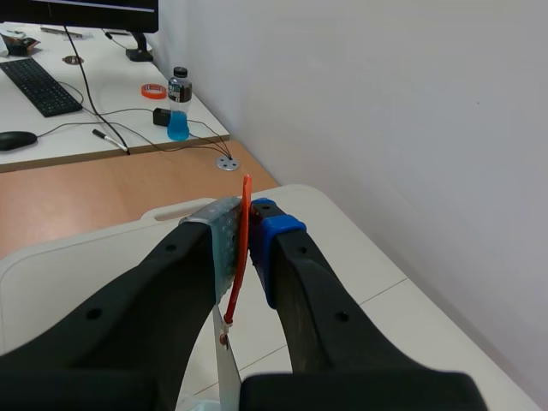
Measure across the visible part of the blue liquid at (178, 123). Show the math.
Real size ≈ 9.1 cm
Opposite edges: (178, 111), (178, 140)
Apparent size = 140 - 111 = 29 px
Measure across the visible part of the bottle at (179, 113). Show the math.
Real size ≈ 22.5 cm
Opposite edges: (179, 140), (180, 67)
Apparent size = √((180 - 179)² + (140 - 67)²) = 73 px
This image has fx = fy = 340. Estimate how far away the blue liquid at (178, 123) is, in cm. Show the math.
Distance = focal length × real size / apparent size = 340 × 9.1 / 29 = 106.7 cm
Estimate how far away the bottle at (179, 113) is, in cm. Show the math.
Distance = focal length × real size / apparent size = 340 × 22.5 / 73 = 104.8 cm
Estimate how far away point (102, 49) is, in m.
1.47
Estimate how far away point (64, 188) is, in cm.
82.6
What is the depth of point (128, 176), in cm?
91.3
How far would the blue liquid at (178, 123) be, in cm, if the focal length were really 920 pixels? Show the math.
Distance = focal length × real size / apparent size = 920 × 9.1 / 29 = 288.7 cm
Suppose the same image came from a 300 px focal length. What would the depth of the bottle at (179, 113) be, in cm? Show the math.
Distance = focal length × real size / apparent size = 300 × 22.5 / 73 = 92.5 cm
